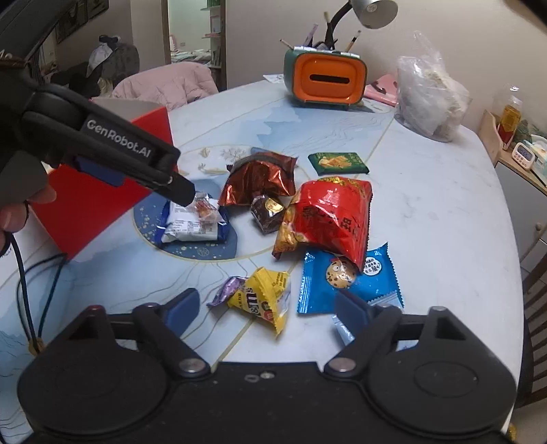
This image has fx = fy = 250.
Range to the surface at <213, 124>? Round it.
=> 0.48 m
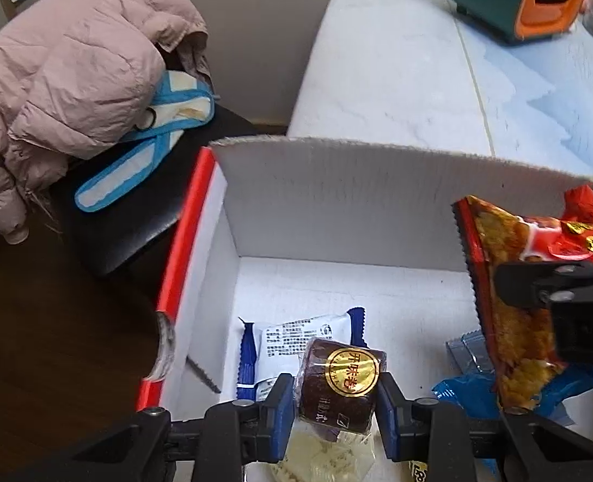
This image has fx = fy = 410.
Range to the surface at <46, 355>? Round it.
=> 0.98 m
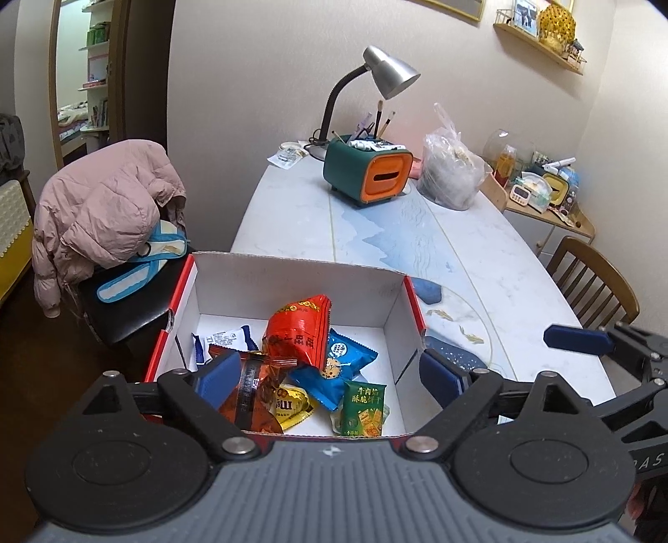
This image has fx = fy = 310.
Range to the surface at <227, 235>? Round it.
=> 1.37 m
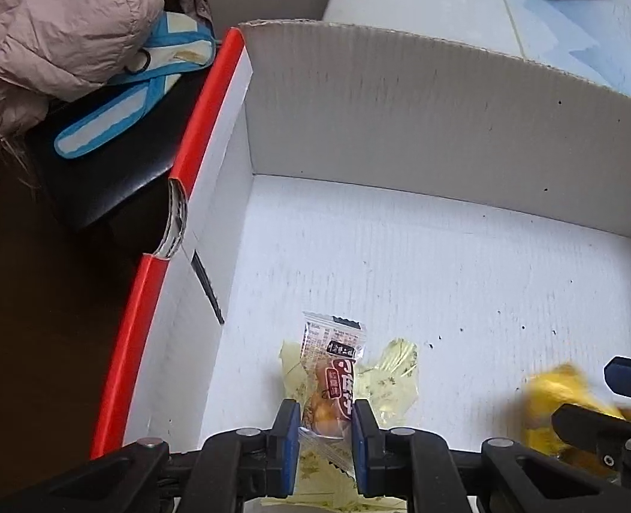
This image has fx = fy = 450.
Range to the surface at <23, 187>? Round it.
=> 1.14 m
